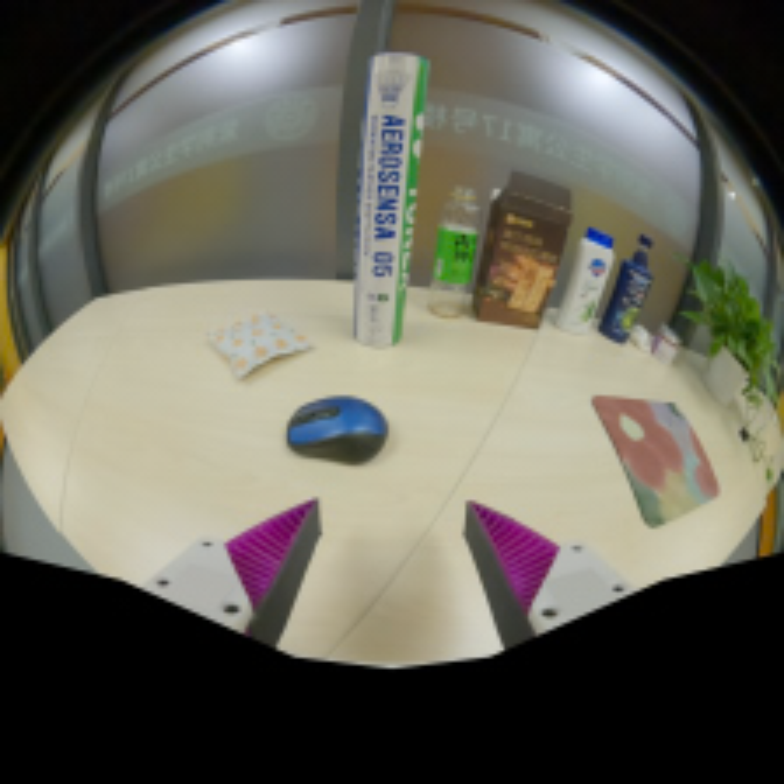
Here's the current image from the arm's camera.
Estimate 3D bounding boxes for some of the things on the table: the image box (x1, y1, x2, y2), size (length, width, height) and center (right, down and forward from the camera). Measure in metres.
- blue computer mouse: [287, 396, 388, 466]; [0.085, 0.048, 0.037]; [-0.047, 0.036, 0.267] m

